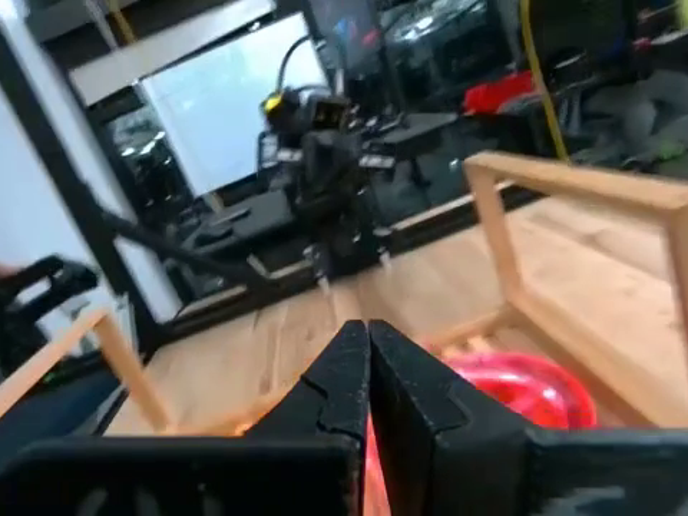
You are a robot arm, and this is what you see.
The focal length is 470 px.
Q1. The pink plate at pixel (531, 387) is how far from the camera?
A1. It's about 36.0 cm away.

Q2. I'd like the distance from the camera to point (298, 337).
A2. The camera is 62.8 cm from point (298, 337).

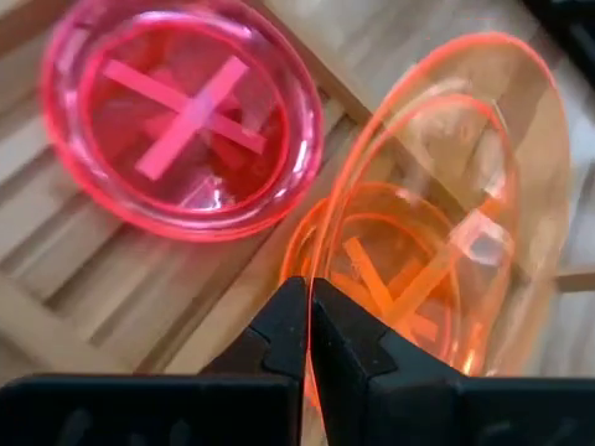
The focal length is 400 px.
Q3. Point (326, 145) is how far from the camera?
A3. It's about 29.2 cm away.

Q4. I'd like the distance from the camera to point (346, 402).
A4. The camera is 7.0 cm from point (346, 402).

